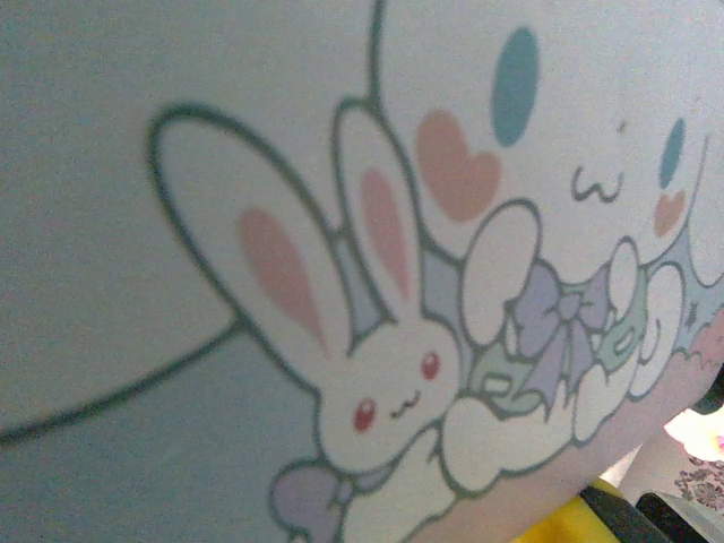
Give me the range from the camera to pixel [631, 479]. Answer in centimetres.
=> It's 57.6 cm away.
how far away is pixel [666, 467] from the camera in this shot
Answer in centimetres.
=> Maybe 55.8 cm.
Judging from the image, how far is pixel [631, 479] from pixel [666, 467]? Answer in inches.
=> Looks like 1.7 in.
